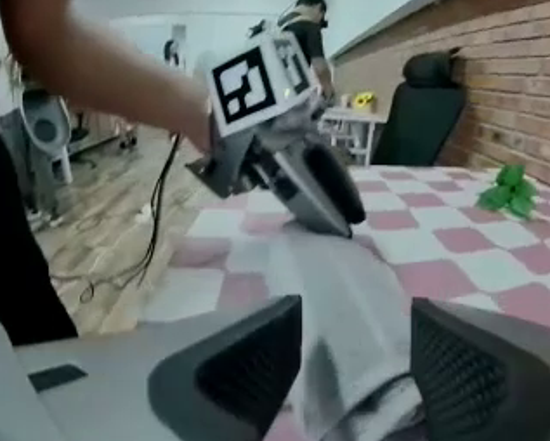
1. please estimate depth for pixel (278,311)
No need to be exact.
9 cm
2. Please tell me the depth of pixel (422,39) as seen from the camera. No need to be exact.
104 cm
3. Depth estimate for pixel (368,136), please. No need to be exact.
169 cm
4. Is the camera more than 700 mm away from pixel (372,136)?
yes
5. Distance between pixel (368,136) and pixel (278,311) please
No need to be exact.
183 cm
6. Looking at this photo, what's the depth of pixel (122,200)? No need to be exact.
225 cm
